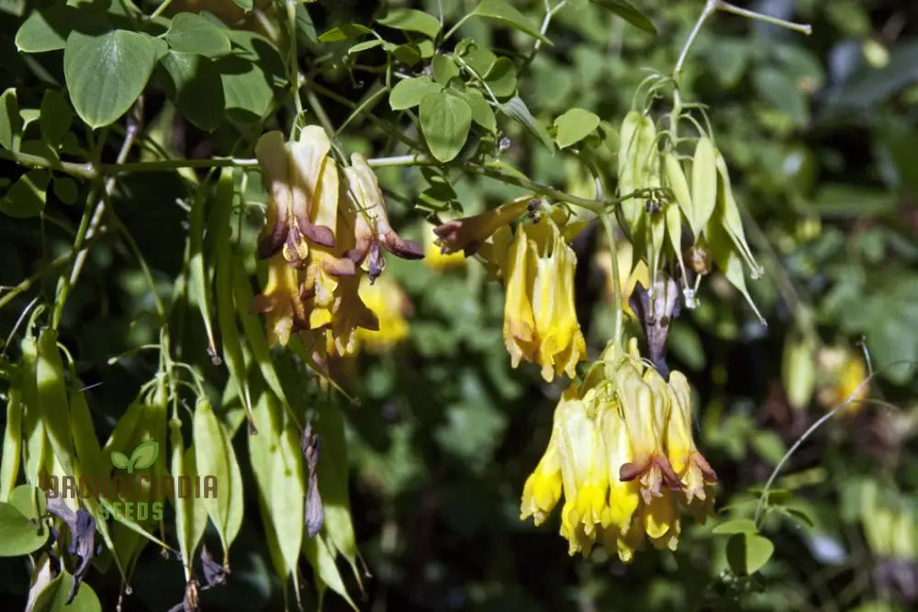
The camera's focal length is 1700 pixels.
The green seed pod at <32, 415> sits 0.267 m from the camera.
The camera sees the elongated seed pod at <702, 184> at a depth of 0.281 m.
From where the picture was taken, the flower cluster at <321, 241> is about 0.254 m away.
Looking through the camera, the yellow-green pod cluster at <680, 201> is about 0.280 m away.
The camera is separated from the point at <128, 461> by 0.274 m.
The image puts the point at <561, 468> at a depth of 0.274 m.
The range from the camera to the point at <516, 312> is 0.278 m.
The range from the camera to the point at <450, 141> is 0.269 m.
